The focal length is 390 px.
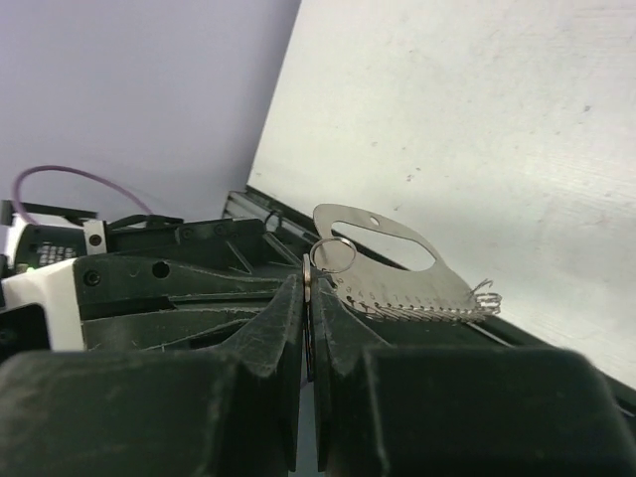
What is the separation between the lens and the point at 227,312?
17.6cm

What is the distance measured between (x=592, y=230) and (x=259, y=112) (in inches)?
24.58

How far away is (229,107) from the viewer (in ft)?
2.46

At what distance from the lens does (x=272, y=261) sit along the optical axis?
0.729ft

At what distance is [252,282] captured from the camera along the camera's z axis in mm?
177

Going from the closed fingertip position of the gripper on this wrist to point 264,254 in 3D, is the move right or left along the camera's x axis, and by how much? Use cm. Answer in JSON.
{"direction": "left", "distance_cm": 2.6}

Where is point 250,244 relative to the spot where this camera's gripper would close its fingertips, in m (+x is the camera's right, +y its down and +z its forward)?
(-0.035, -0.014, 0.077)

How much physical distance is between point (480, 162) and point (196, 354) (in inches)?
17.98

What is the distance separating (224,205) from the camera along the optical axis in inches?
32.24

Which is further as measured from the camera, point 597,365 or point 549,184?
point 549,184

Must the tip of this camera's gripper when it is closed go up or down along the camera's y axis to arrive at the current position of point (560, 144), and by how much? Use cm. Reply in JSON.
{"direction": "up", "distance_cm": 10.9}

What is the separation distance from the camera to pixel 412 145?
0.51 metres

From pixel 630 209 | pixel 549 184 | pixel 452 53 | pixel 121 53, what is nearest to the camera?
pixel 630 209

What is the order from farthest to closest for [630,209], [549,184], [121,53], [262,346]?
1. [121,53]
2. [549,184]
3. [630,209]
4. [262,346]

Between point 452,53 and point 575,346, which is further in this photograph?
point 452,53

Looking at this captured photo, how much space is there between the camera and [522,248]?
15.62 inches

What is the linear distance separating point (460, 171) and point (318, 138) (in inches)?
10.28

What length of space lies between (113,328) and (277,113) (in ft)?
2.00

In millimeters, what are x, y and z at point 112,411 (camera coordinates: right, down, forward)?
(-16, 14, 30)

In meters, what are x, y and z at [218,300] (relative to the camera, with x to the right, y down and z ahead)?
(-0.045, 0.029, 0.180)

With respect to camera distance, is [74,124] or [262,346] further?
[74,124]

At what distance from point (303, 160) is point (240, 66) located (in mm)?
239

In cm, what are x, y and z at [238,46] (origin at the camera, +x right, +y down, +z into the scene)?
(-14.2, -35.2, 71.8)

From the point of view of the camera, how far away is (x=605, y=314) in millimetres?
341

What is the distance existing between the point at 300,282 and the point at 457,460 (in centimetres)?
11.6

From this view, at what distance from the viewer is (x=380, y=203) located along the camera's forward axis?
1.762ft

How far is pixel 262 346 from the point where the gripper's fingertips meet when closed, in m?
0.07
